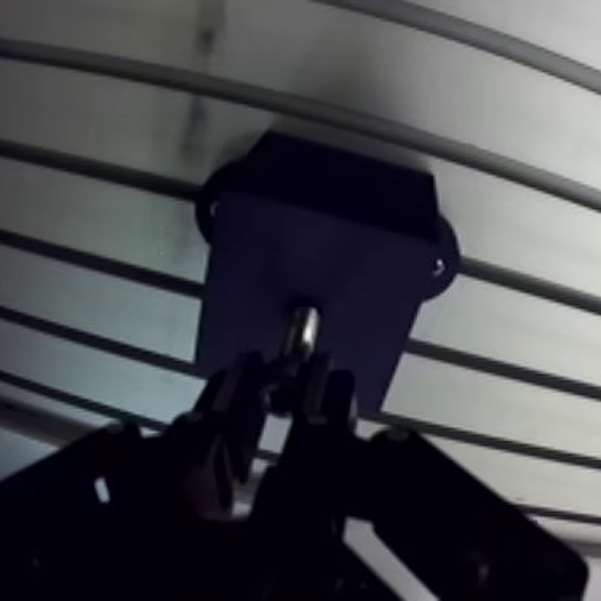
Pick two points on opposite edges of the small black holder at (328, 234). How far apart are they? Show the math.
Physical span ≈ 7.6 cm
Edge pixels: (211, 247), (431, 296)
Span in pixels = √((431 - 211)² + (296 - 247)²) = 225 px
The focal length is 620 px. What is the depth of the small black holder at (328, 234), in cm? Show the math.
Depth = focal length × physical span / span in pixels = 620 × 7.6 / 225 = 20.9 cm
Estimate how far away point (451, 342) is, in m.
0.302
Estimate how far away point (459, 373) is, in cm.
31.3
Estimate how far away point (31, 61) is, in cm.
22.6
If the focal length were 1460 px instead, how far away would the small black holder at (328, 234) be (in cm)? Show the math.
Depth = focal length × physical span / span in pixels = 1460 × 7.6 / 225 = 49.3 cm
